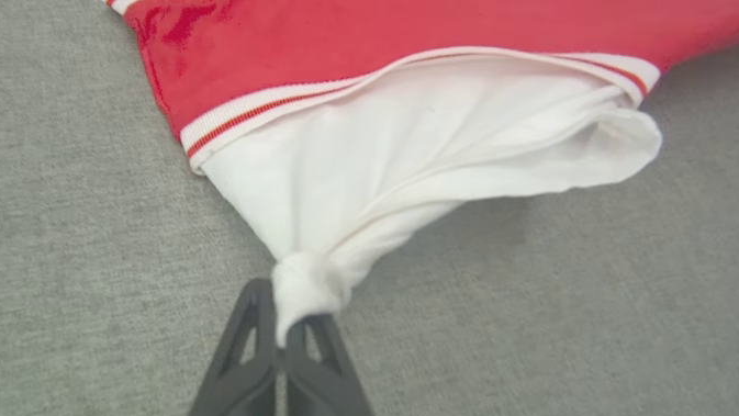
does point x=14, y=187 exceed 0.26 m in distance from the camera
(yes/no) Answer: no
